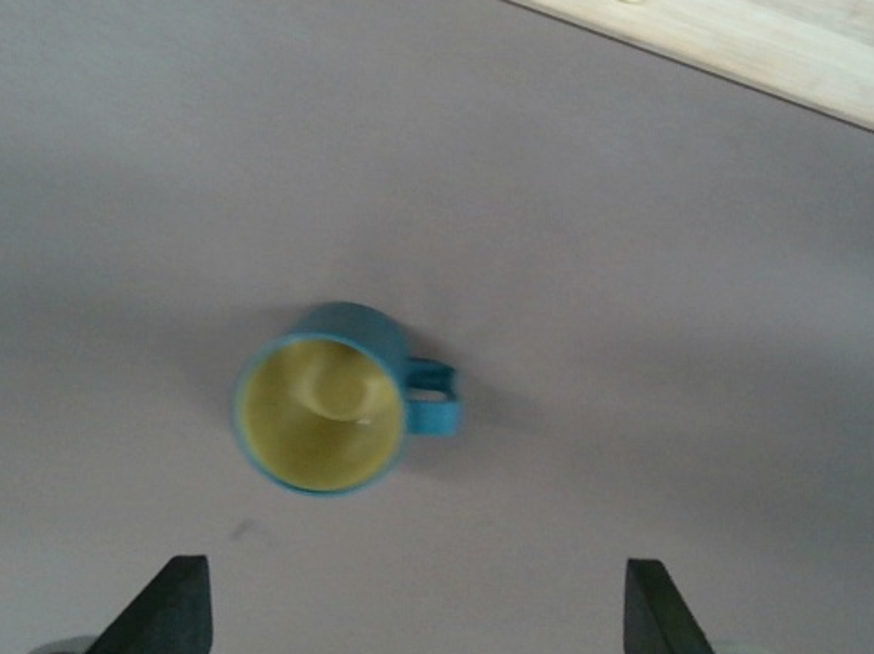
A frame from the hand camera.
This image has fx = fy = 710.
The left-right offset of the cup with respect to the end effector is 64 mm to the left.
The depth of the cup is 409 mm.
